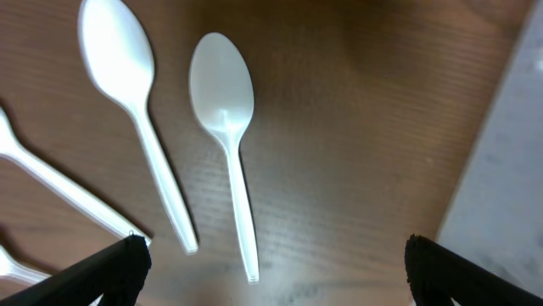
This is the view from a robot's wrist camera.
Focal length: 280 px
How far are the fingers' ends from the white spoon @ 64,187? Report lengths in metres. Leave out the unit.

0.163

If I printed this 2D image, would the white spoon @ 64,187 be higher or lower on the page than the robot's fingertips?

higher

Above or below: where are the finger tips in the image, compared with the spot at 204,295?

above

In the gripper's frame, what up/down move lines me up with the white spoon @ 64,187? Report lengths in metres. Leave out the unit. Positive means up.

-0.028

